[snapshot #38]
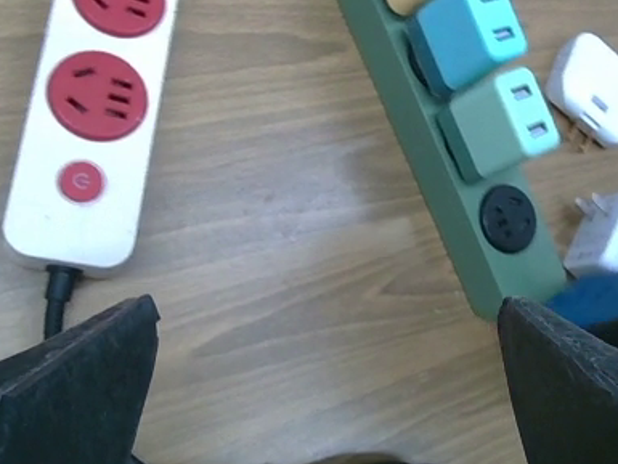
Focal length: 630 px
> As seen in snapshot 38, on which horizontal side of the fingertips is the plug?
Right.
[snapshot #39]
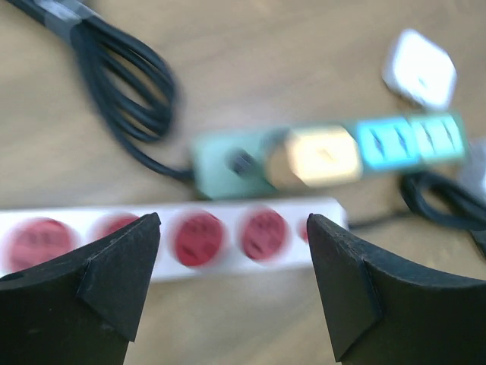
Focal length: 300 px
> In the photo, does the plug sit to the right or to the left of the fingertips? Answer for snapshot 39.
Right.
